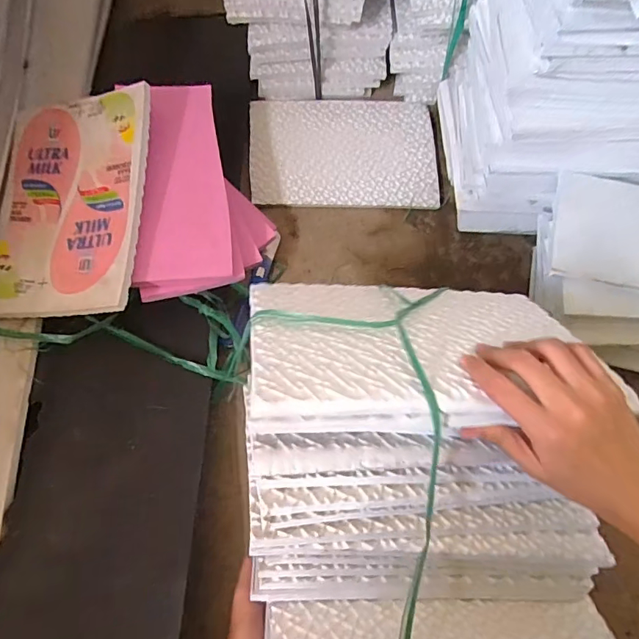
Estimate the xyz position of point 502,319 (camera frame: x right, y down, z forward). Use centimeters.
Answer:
(16.0, 0.0, 41.7)

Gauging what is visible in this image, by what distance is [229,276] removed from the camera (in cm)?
55.8

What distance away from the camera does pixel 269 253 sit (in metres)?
0.65

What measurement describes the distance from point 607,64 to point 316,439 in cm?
44.7

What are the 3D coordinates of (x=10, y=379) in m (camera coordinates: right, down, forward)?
(-0.337, 0.065, 0.522)

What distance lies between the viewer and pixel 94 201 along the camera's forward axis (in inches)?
21.80

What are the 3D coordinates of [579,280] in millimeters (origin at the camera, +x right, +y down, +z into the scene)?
(289, -43, 533)

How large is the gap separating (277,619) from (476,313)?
0.969 feet

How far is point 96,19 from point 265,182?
361 mm

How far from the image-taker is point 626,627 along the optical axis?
52.4 cm

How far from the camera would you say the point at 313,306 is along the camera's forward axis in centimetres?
40.7

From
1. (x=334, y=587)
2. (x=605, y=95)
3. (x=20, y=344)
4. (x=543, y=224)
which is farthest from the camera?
(x=543, y=224)

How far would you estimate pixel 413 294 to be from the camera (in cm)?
45.6

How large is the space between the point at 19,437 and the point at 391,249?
0.50 metres

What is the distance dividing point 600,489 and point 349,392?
0.17 metres

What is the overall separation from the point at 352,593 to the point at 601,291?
0.41 m

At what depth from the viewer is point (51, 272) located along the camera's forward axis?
543 millimetres

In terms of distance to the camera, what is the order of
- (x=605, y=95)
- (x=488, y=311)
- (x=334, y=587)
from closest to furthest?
(x=334, y=587), (x=488, y=311), (x=605, y=95)

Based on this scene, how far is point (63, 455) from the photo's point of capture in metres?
0.52

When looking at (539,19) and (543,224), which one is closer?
(539,19)

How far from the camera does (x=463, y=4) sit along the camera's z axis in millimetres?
601

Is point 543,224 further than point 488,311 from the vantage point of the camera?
Yes

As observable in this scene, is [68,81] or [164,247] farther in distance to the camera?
[68,81]
